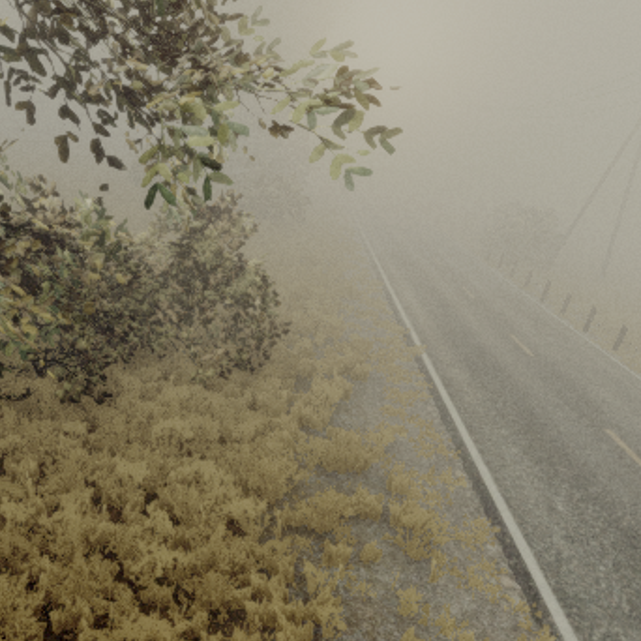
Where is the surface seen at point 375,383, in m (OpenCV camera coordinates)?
(1.27, 1.62, 14.84)

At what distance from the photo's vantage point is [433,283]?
2795cm

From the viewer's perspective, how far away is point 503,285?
3185 cm

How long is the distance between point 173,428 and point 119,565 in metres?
2.88

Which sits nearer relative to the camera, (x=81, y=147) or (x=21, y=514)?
(x=21, y=514)

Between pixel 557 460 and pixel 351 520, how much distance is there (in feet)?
17.6

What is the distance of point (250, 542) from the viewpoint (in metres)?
7.48

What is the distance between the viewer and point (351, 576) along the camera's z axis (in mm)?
7530

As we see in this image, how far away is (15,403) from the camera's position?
949 cm

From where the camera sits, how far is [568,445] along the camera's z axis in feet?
42.9

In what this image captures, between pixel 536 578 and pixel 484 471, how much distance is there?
2951 mm

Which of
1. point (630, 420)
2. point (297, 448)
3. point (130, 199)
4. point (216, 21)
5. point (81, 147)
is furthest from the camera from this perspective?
point (81, 147)

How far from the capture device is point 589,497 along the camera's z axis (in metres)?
11.0

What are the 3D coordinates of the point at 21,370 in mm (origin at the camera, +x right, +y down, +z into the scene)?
(-5510, 920, 10373)

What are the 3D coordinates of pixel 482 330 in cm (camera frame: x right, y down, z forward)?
(531, 53, 2131)

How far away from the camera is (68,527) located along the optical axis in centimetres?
660

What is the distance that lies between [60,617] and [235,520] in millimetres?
2837

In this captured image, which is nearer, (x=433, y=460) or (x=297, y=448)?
(x=297, y=448)

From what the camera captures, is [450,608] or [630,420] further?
[630,420]

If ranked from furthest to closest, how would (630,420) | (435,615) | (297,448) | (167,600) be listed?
(630,420) > (297,448) > (435,615) > (167,600)
